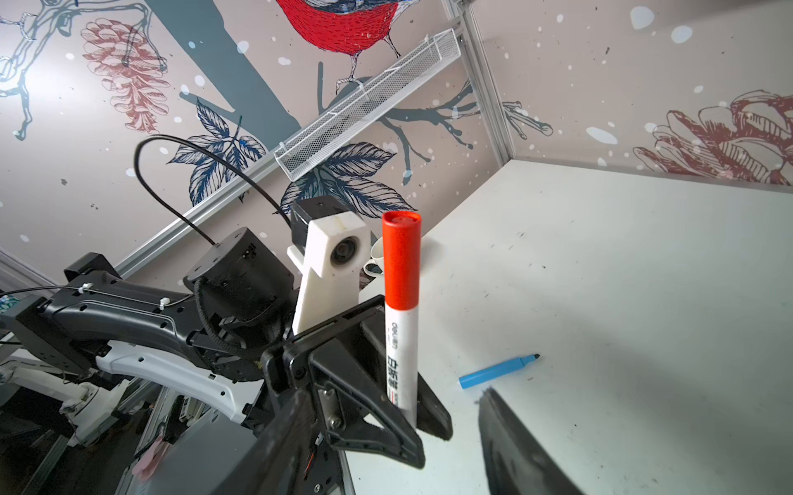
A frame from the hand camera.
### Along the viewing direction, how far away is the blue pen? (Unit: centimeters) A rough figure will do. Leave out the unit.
40

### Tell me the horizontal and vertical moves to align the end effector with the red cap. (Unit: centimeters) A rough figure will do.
right 0; up 3

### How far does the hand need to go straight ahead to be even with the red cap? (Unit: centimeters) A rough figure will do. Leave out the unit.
3

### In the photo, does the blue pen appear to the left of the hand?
no

